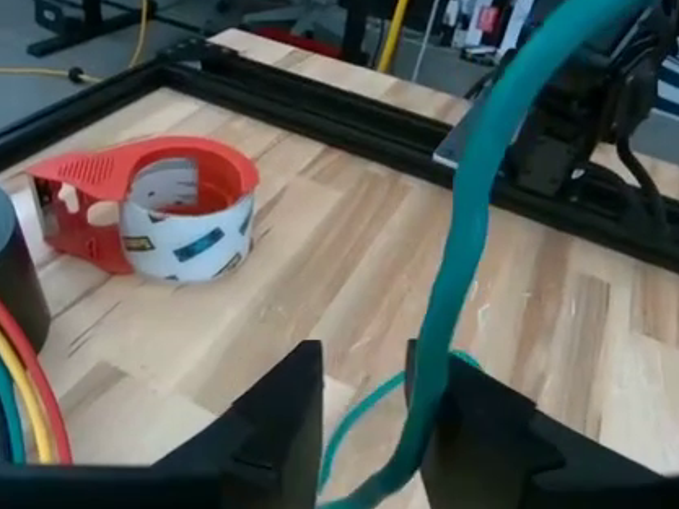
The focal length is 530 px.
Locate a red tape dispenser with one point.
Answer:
[158, 212]

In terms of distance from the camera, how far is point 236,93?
0.501 meters

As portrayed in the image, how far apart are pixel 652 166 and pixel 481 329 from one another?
12.42 inches

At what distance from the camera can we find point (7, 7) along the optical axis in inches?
107.47

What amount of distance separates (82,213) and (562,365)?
316mm

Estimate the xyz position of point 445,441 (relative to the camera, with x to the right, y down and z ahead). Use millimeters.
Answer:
(16, 28, 78)

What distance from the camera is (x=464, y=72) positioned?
287.5 centimetres

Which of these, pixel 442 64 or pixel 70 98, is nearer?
pixel 70 98

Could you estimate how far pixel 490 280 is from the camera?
1.218 feet

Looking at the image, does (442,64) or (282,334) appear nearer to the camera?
(282,334)

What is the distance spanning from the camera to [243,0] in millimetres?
3095

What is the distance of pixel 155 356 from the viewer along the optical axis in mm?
282

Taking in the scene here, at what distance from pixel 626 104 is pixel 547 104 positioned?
4.8 cm

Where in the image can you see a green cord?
(476, 189)

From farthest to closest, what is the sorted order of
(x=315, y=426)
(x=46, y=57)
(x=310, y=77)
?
(x=46, y=57) > (x=310, y=77) > (x=315, y=426)

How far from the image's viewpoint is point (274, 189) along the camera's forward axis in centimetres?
41.4

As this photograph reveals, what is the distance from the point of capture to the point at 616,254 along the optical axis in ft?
1.363

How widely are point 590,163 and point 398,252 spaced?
18.1cm

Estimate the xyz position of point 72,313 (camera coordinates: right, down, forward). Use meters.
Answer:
(-0.156, 0.034, 0.295)
